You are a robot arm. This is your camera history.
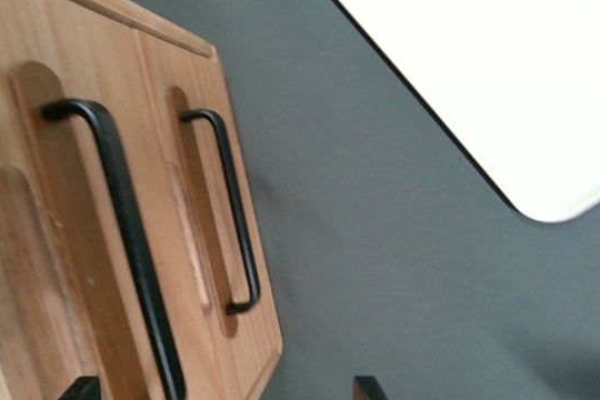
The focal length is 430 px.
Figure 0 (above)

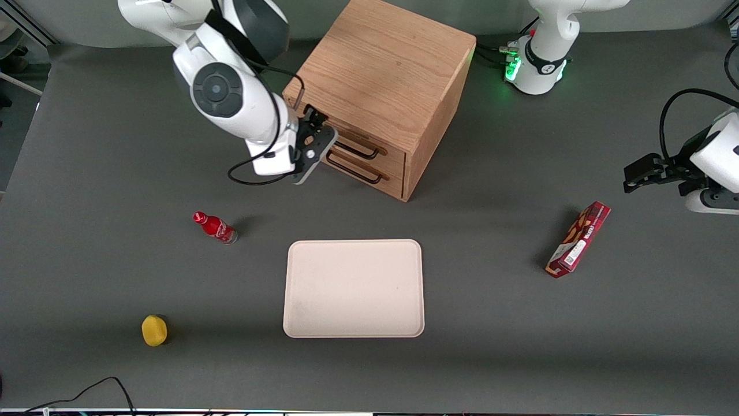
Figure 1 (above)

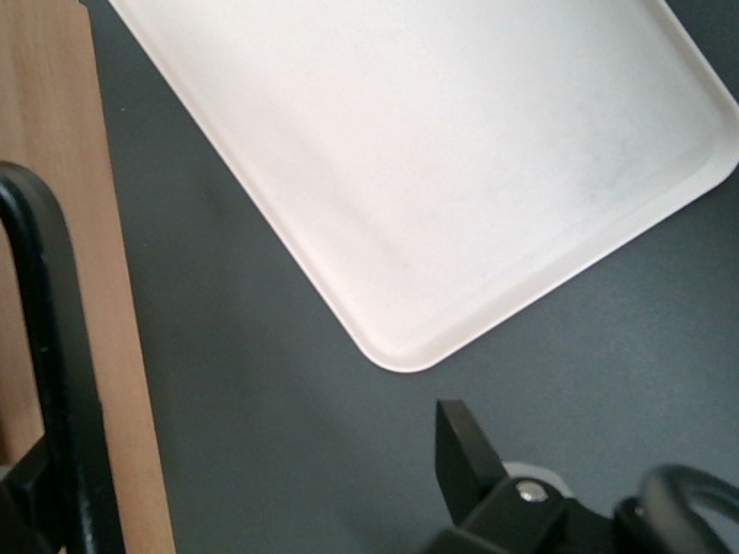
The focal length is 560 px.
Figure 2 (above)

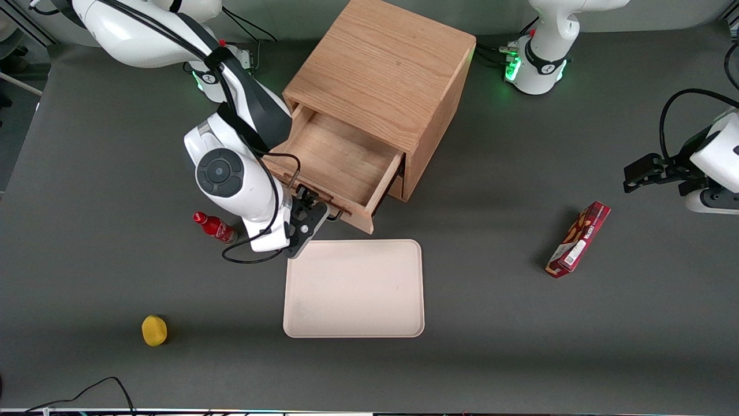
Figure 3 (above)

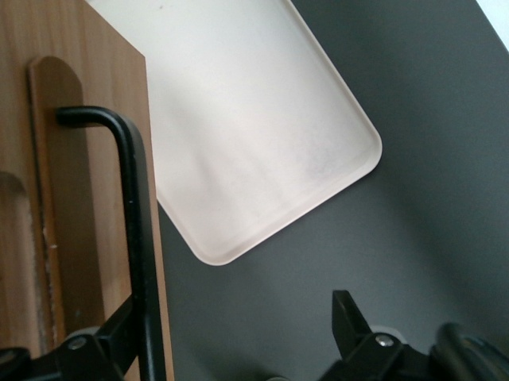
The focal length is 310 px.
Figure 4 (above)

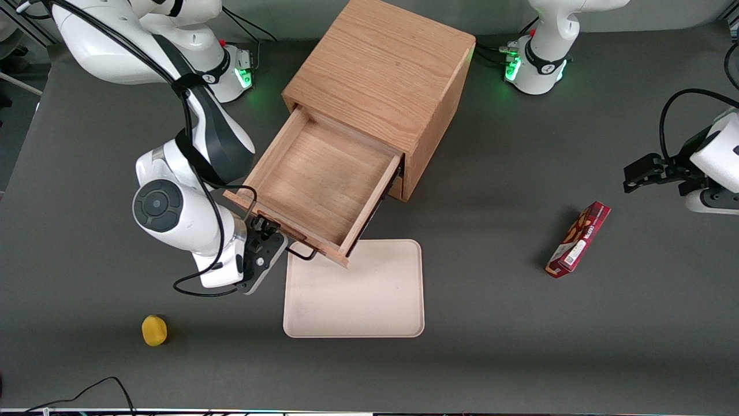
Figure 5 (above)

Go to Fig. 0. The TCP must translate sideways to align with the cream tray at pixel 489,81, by 22.0 cm to the right.
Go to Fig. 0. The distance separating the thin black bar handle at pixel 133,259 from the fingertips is 7.9 cm.
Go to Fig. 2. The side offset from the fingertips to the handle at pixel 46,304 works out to 4.1 cm to the left.
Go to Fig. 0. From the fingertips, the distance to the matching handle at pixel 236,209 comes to 19.9 cm.
